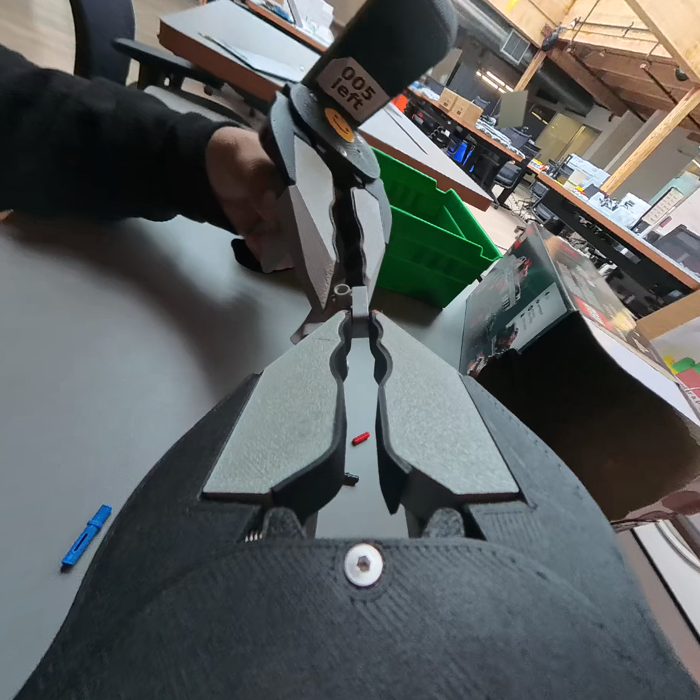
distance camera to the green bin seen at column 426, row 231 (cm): 35
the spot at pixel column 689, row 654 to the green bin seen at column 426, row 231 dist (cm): 42
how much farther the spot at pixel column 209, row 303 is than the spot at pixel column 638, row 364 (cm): 8
